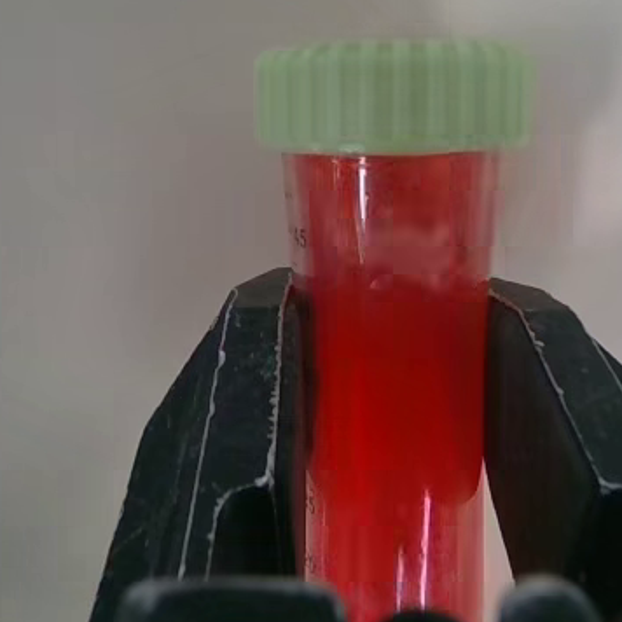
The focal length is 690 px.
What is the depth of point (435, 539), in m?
0.088
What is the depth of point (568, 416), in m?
0.064
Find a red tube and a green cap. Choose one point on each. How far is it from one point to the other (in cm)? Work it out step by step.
Red tube: pixel (390, 231), depth ≈ 7.8 cm
Green cap: pixel (346, 96), depth ≈ 7.4 cm
Difference across the image ≈ 1.5 cm
Depth difference = 7.8 - 7.4 = 0.4 cm
Total distance = √(difference across the image² + depth difference²) = √(1.5² + 0.4²) = 1.6 cm
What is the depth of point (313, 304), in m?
0.084
